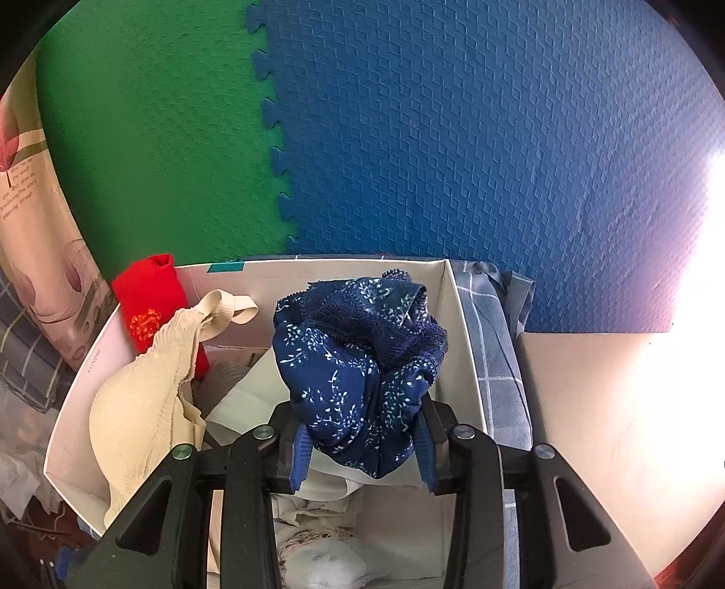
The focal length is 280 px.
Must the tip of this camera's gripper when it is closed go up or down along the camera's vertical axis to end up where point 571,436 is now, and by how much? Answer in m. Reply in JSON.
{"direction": "down", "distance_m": 0.107}

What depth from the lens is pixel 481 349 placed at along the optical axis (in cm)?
27.9

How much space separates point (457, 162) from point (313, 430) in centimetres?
35.5

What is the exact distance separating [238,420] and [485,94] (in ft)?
1.345

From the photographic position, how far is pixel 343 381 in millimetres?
90

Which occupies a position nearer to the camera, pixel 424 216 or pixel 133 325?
pixel 133 325

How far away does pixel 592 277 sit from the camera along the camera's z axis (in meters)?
0.385

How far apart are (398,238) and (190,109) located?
14.95 inches

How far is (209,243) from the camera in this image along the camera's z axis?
442 millimetres

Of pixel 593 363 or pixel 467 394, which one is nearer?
pixel 467 394

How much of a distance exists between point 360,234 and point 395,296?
33.2 centimetres

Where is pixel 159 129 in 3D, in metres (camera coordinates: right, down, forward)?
(-0.319, -0.284, 0.286)

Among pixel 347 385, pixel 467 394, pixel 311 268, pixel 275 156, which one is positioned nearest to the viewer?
pixel 347 385

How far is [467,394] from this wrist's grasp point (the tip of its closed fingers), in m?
0.057

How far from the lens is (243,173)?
35.4cm

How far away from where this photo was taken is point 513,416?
8.72 inches

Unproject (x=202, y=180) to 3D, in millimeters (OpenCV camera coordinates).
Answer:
(-252, -203, 358)

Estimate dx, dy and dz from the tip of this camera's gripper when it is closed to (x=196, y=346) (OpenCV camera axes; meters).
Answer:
(-0.120, -0.009, 0.046)

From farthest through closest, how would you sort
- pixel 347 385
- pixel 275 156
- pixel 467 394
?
pixel 275 156
pixel 467 394
pixel 347 385

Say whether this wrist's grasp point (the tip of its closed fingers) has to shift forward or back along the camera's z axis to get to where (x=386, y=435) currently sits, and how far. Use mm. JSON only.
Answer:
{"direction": "back", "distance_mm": 33}

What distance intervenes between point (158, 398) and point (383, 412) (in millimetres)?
149

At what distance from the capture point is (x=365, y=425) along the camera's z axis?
9.7cm

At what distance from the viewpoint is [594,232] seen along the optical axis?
13.06 inches

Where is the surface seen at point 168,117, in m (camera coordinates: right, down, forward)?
(-0.295, -0.292, 0.274)

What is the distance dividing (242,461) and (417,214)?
37.8 cm

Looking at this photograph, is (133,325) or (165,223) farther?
(165,223)

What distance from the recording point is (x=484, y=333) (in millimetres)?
293
